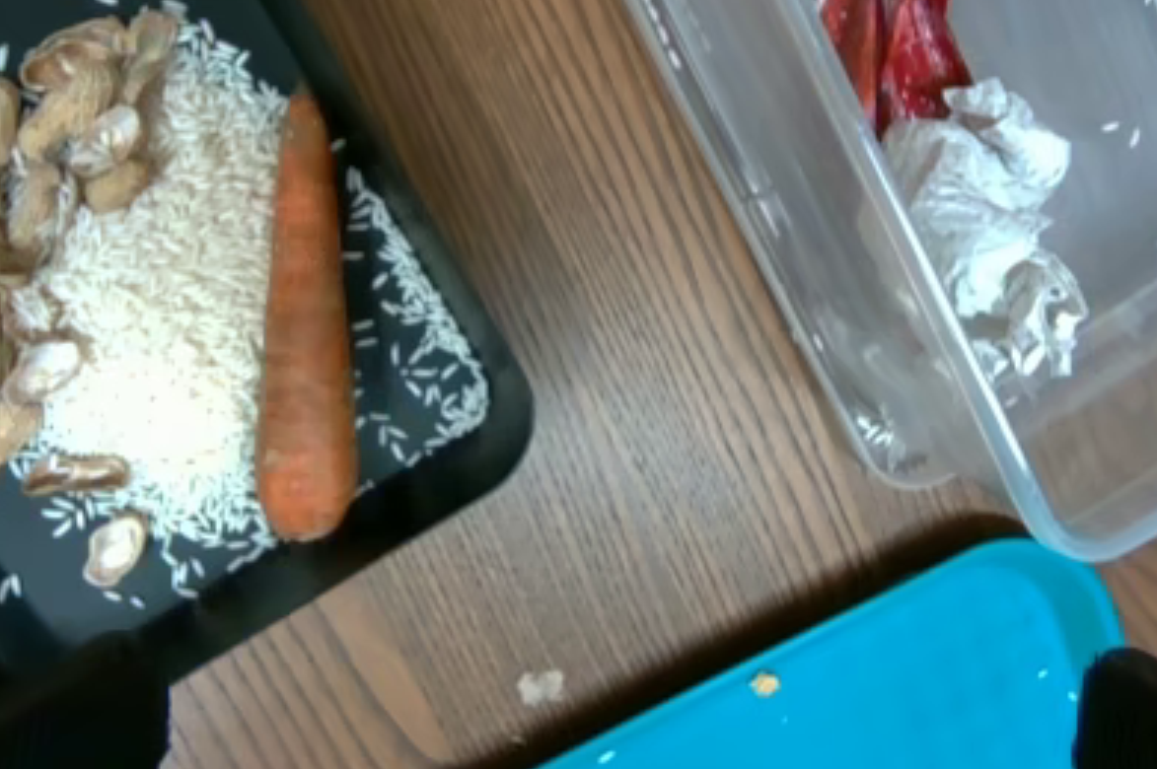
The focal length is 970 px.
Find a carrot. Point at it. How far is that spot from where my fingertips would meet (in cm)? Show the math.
Where the fingertips would meet: at (618, 686), depth ≈ 9.5 cm
Carrot: at (309, 442), depth ≈ 26.3 cm
Forward = object depth - fingertip depth = 26.3 - 9.5 = 16.8 cm
Right of the fingertips ≈ -8.6 cm
Down from the fingertips ≈ -0.8 cm
Distance = sqrt(forward^2 + right^2 + down^2) = sqrt(16.8^2 + (-8.6)^2 + (-0.8)^2) = 18.9 cm
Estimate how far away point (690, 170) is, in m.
0.312
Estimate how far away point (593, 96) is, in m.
0.302
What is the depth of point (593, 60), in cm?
30.1
